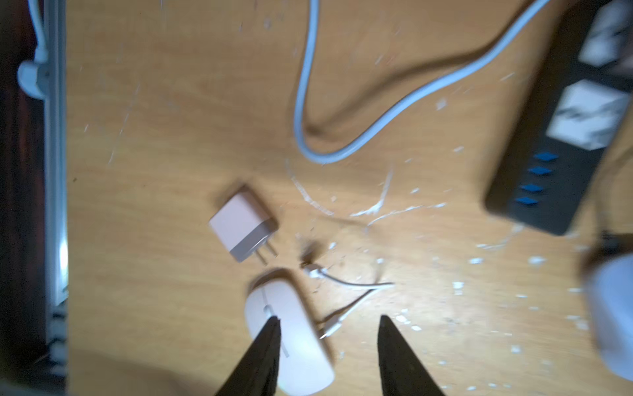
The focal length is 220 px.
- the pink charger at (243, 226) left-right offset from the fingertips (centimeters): left by 6.8
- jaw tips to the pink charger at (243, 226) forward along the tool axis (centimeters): 9.6
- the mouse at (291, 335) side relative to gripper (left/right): left
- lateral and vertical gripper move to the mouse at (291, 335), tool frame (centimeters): left by 2.9 and down by 10.3
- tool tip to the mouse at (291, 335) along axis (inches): 2.5
